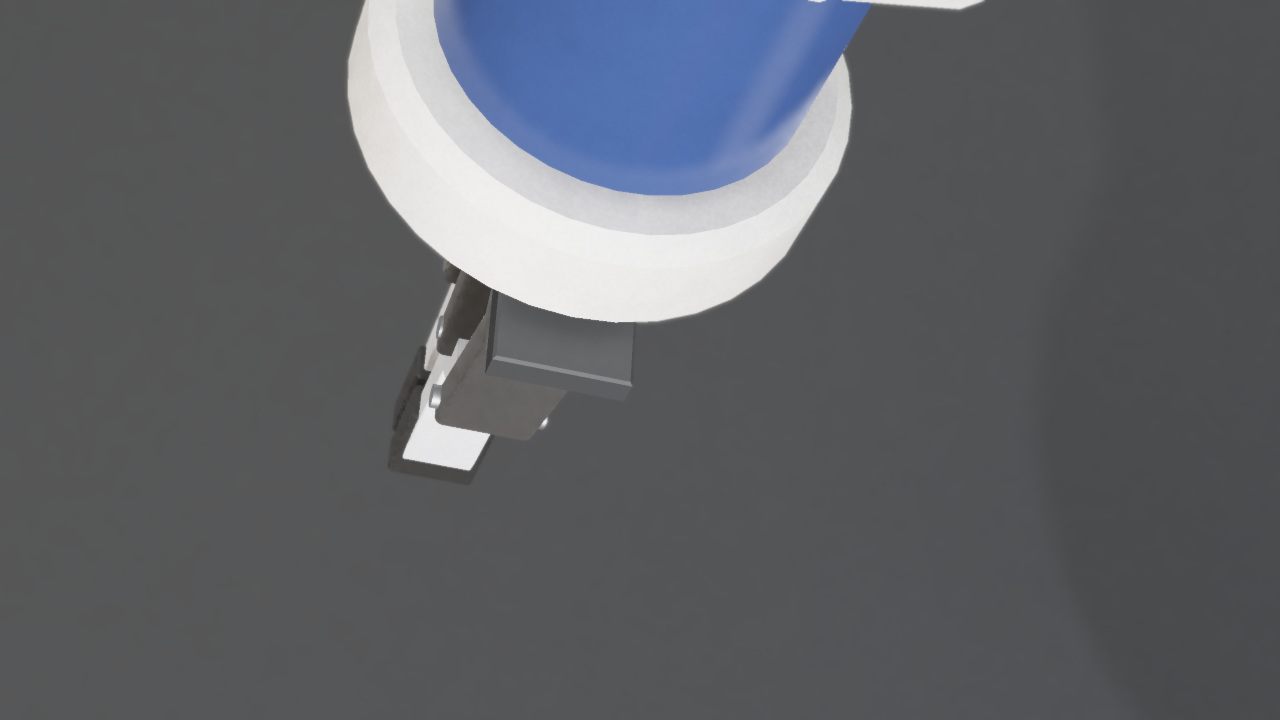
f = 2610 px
Depth estimate for the spot at (x=550, y=396), please.
Answer: Roughly 18.2 inches
What's the distance from my viewpoint to the spot at (x=704, y=191)?
Answer: Roughly 16.2 inches
Determine the additional camera distance of the spot at (x=334, y=658) over the spot at (x=490, y=152).
Answer: Roughly 18.6 inches
Judging by depth only, is the spot at (x=600, y=401) nearer to the viewer than the spot at (x=761, y=104)?
Answer: No
